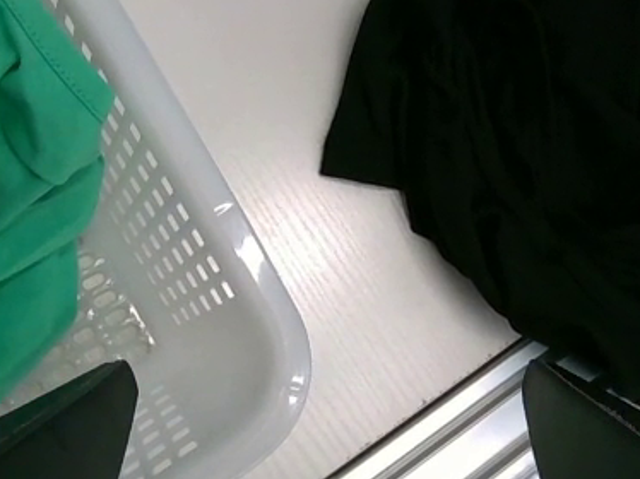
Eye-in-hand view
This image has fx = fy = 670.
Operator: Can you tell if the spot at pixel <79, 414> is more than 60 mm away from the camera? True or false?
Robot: True.
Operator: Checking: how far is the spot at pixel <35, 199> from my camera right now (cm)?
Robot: About 23.5 cm.
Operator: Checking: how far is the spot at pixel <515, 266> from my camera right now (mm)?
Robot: About 328 mm.
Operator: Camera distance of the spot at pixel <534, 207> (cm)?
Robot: About 34.2 cm.
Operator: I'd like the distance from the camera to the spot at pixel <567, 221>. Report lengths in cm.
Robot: About 34.3 cm.
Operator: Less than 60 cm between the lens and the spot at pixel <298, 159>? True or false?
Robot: True.
